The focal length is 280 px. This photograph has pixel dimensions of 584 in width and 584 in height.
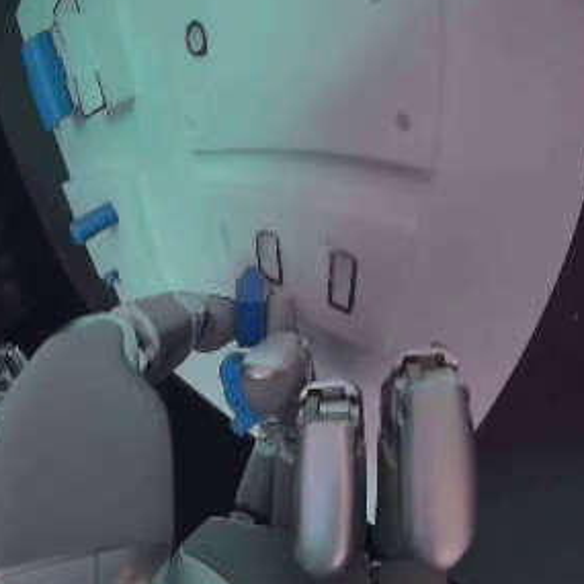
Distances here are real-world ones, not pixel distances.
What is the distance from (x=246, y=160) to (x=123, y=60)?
0.312 feet

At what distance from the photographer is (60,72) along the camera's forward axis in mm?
143

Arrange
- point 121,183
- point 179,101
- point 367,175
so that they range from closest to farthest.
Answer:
point 367,175 → point 179,101 → point 121,183

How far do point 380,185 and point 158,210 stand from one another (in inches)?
5.64

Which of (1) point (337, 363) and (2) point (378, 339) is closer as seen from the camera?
(2) point (378, 339)

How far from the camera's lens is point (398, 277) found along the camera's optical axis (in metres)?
0.10

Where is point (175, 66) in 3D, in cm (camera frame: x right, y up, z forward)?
(-4.7, 8.6, 11.0)

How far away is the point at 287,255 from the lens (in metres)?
0.13

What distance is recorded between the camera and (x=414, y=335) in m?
0.11

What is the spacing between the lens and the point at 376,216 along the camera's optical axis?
100mm

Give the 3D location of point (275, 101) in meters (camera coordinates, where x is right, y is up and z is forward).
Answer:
(-0.003, 0.055, 0.096)

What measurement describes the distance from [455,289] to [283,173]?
0.241 ft

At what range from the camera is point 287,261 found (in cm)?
13.2

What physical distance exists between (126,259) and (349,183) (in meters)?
0.21

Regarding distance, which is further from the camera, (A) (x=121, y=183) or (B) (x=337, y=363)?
(A) (x=121, y=183)

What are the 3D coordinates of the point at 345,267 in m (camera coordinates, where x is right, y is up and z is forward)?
(0.022, 0.008, 0.116)

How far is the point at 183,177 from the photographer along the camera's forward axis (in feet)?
0.48

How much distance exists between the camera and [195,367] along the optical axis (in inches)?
10.71

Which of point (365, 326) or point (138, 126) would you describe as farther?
point (138, 126)

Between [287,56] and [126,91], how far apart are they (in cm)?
10.7

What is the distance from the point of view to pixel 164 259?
198mm

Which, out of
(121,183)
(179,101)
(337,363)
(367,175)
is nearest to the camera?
(367,175)
